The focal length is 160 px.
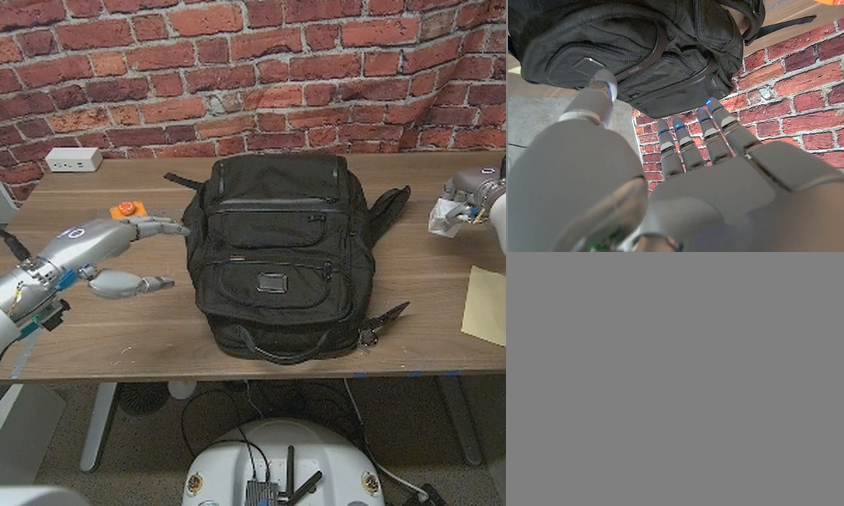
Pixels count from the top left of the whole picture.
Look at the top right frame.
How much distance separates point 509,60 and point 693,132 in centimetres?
76.8

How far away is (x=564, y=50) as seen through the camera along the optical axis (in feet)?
0.757

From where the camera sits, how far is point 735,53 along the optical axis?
0.326 m

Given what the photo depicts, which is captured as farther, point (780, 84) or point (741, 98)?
point (741, 98)

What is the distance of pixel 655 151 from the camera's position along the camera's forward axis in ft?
3.915

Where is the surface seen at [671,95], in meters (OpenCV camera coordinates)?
(-0.013, -0.082, 0.460)

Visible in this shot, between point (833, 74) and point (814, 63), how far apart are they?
6.3 cm

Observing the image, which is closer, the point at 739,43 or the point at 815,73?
the point at 739,43

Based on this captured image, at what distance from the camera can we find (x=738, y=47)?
1.034 ft

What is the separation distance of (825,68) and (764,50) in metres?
0.209

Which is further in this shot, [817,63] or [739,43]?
[817,63]

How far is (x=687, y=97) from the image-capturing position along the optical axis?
0.461 m

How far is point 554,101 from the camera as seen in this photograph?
0.891m

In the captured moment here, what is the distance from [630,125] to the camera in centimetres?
121.9

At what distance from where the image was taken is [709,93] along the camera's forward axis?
0.437 m

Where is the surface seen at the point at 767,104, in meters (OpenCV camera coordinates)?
(0.381, -0.084, 0.649)

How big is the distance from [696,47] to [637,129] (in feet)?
3.392
